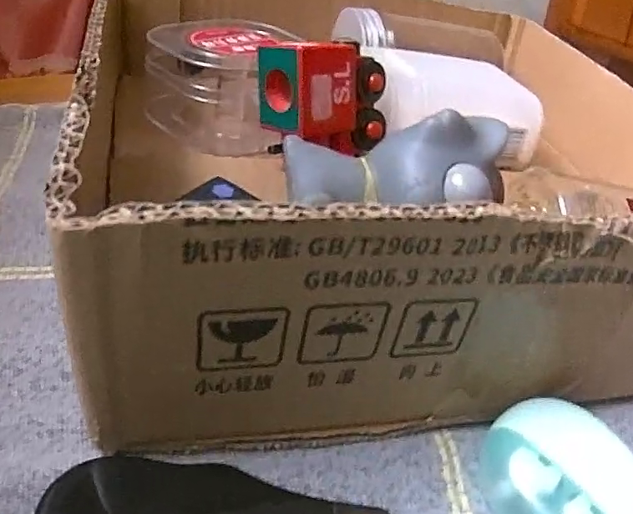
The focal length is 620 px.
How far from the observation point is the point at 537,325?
0.160 metres

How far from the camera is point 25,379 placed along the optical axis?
0.567 ft

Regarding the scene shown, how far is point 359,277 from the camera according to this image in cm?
13.4

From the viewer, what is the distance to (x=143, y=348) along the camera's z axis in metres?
0.129

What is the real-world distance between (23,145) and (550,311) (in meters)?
0.249

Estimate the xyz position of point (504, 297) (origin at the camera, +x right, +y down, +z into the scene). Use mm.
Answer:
(47, 9, 150)

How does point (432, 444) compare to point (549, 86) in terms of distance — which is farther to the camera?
point (549, 86)

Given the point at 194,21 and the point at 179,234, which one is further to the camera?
the point at 194,21

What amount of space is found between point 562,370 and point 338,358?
7.6cm

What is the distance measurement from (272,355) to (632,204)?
0.145m

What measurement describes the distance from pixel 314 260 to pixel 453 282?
3.6 centimetres

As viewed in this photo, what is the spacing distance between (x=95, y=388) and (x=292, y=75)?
0.145m

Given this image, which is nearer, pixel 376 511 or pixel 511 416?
pixel 376 511

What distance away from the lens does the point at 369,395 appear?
16.1cm

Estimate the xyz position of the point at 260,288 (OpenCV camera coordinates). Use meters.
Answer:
(-0.012, 0.006, 0.129)

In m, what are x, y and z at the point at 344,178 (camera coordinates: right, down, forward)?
(0.009, -0.024, 0.191)

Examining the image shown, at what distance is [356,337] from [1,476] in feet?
0.332

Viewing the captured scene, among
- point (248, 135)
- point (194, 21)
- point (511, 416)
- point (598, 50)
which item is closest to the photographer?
point (511, 416)

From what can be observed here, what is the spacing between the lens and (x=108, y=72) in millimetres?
240

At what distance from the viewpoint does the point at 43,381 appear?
17.3cm

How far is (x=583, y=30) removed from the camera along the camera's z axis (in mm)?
942

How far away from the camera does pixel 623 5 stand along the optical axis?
0.922m

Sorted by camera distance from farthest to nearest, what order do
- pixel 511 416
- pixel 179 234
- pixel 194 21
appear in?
pixel 194 21
pixel 511 416
pixel 179 234
